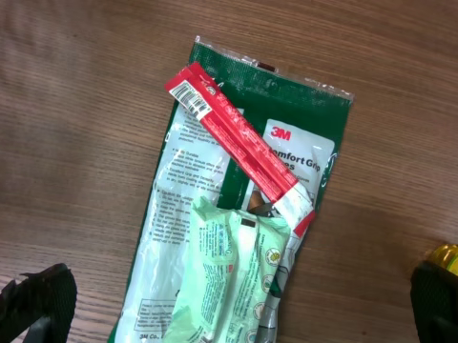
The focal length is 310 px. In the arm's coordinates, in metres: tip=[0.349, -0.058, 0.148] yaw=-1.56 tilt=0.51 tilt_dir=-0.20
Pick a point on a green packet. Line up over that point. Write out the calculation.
Green packet: at (238, 239)
Spot straight below the gripper: (229, 227)
Error right in the picture ≈ 0.007 m
Error up in the picture ≈ -0.008 m
Picture right, in the arm's axes = (cos(yaw), sin(yaw)) = (cos(-1.56), sin(-1.56)) = (0.011, -1.000)
Picture up, in the arm's axes = (-sin(yaw), cos(yaw)) = (1.000, 0.011)
Move = error right × picture right + error up × picture up = 0.007 × (0.011, -1.000) + (-0.008) × (1.000, 0.011) = (-0.008, -0.007) m
Target = tip + move = (0.349, -0.058) + (-0.008, -0.007) = (0.341, -0.065) m
Distance to move = √((-0.008)² + (-0.007)²) = 0.011 m
Already lined up (within 0.02 m)? 0.011 < 0.02, so yes
